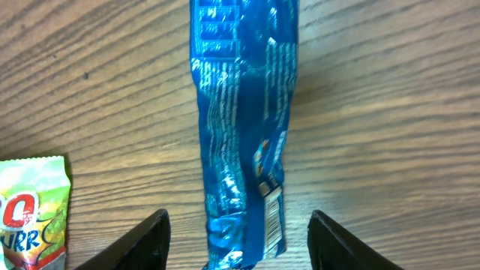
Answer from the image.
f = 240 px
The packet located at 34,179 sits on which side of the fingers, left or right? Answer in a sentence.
To line up with the packet located at 34,179, the gripper must shift left.
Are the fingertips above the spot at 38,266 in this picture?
Yes.
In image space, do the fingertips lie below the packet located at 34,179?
Yes.
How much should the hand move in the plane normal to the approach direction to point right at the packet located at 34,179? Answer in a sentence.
The in-plane displacement from the gripper axis to the packet located at 34,179 amounts to 14.8 cm left and 3.2 cm down.
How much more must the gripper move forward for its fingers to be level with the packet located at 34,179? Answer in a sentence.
Ignoring sideways offset, the packet located at 34,179 is ahead of the fingertips along the approach axis by 7.2 cm.
